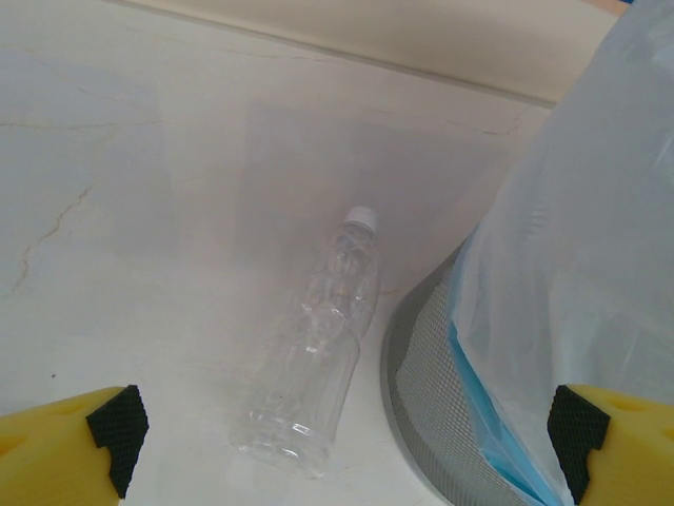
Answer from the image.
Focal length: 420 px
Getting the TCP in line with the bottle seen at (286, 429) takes 3.1 cm left and 12.3 cm down.
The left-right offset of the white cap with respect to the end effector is 1.7 cm right.
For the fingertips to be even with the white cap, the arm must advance 26.0 cm.
